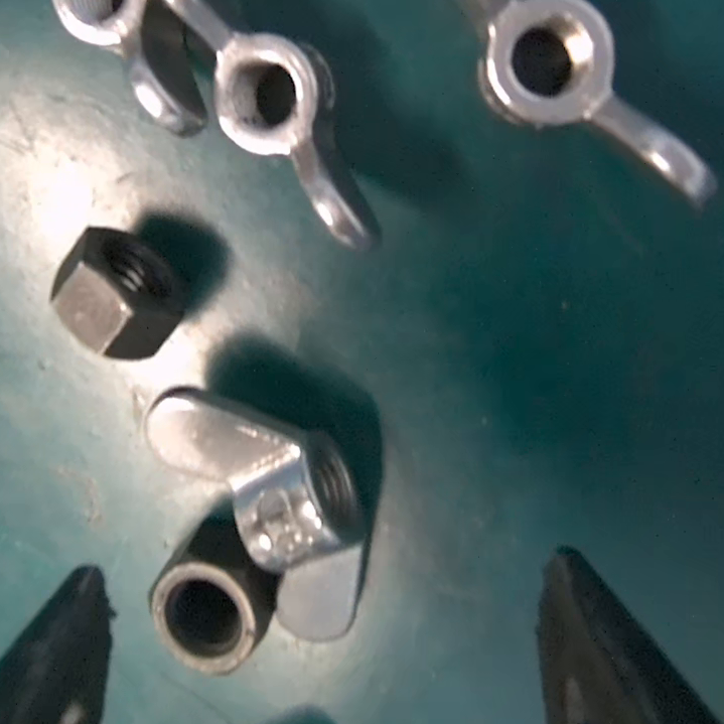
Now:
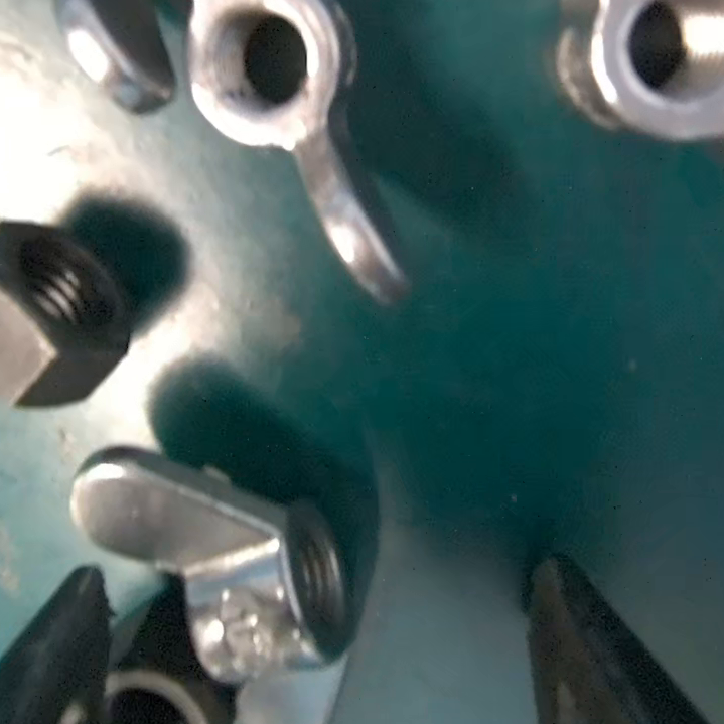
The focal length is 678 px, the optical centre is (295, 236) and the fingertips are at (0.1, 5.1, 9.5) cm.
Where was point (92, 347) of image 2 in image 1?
[157, 310]
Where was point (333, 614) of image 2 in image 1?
[350, 515]
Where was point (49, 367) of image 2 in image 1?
[128, 323]
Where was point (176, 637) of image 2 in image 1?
[226, 535]
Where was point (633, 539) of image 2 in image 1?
[577, 445]
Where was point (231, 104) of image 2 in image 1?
[245, 127]
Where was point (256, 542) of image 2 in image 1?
[285, 453]
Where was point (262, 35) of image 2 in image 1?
[268, 79]
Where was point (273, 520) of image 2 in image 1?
[297, 440]
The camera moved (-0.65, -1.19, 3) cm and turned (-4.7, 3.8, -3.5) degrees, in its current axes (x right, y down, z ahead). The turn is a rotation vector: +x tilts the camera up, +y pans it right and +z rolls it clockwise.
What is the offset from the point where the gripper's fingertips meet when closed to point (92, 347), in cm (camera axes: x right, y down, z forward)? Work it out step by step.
In image 1: (157, 310)
Lens distortion: small
Corrected for the turn = (157, 310) rotated by (4.7, -3.8, 3.5) degrees = (108, 245)
Parallax in y = 245 - 347 = -102 px
Pixels from centre = 245 - 236 = 9 px
Depth = (focal length × move down - pixels from centre × move ahead) / parallax = (678 × (-1.19) - 9 × 3) / (-102) = (-806.82 - 27) / (-102) = -833.82 / (-102) = 8.2 cm
Right of the camera = (x - centre x) × depth / focal length = (92 - 295) × 8.2 / 678 = -2.5 cm
Down from the camera = (y - centre y) × depth / focal length = (347 - 236) × 8.2 / 678 = 1.3 cm
Offset = (right, down, depth) - fingertips = (-2.5, 1.3, 8.2) - (0.1, 5.1, 9.5) = (-2.6, -3.8, -1.3) cm
Would the fingertips close on that exact spot? no
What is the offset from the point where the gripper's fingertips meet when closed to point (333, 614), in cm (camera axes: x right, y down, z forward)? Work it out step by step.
In image 1: (350, 515)
Lens distortion: small
Corrected for the turn = (350, 515) rotated by (4.7, -3.8, 3.5) degrees = (289, 453)
Parallax in y = 453 - 614 = -161 px
Pixels from centre = 453 - 236 = 217 px
Depth = (focal length × move down - pixels from centre × move ahead) / parallax = (678 × (-1.19) - 217 × 3) / (-161) = (-806.82 - 651) / (-161) = -1457.82 / (-161) = 9.1 cm
Right of the camera ≈ 0.5 cm
Down from the camera ≈ 4.7 cm
Offset = (right, down, depth) - fingertips = (0.5, 4.7, 9.1) - (0.1, 5.1, 9.5) = (0.4, -0.4, -0.4) cm
Would the fingertips close on that exact spot? yes
